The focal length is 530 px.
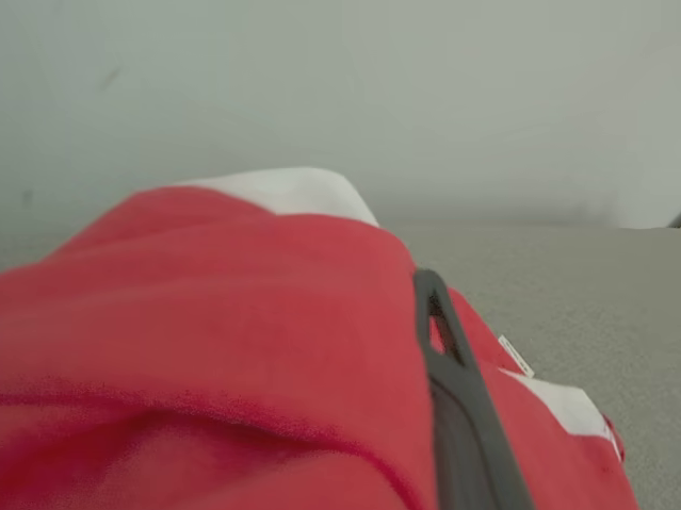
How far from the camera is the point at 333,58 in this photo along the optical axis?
351 millimetres

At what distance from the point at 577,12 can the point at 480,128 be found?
0.123 meters

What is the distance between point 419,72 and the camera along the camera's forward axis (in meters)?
0.388

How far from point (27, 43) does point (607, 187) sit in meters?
0.624

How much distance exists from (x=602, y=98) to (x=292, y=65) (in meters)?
0.333

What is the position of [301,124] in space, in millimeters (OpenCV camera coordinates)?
(-29, -96, 384)

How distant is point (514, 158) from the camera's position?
0.515 meters

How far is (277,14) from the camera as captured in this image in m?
0.315

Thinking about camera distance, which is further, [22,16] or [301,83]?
[301,83]

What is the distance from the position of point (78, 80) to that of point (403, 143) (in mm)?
239

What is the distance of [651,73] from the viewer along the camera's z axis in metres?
0.493

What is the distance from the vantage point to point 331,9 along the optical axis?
1.066 feet

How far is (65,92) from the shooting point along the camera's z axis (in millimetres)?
305

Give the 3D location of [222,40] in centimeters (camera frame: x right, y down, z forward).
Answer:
(-7.0, -12.7, 31.5)

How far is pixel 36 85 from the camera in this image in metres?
0.296

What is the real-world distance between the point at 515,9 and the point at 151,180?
0.957 ft

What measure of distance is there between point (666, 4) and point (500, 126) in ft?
0.604

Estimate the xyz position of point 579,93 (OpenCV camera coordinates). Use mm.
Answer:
(229, -158, 475)

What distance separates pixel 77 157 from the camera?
0.338 meters
